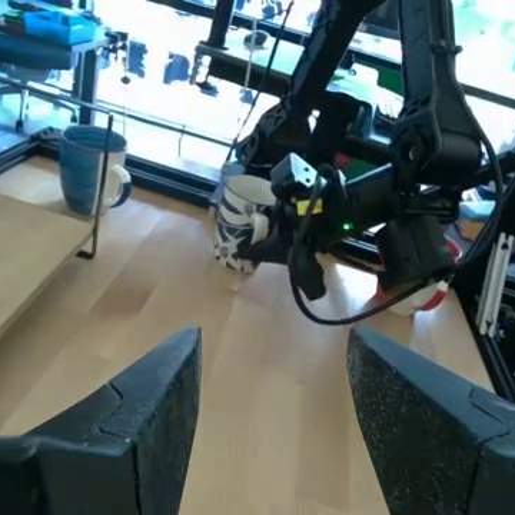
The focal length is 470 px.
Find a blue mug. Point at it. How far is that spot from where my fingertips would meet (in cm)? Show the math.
Where the fingertips would meet: at (273, 343), depth ~ 11.0 cm
Blue mug: at (80, 136), depth ~ 62.6 cm
Forward = object depth - fingertip depth = 62.6 - 11.0 = 51.6 cm
Right of the fingertips ~ -21.3 cm
Down from the fingertips ~ -19.0 cm
Straight-line distance = sqrt(forward**2 + right**2 + down**2) = sqrt(51.6**2 + (-21.3)**2 + (-19.0)**2) = 59.0 cm
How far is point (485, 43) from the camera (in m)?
3.12
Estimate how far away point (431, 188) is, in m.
0.46
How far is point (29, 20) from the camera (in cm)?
183.0
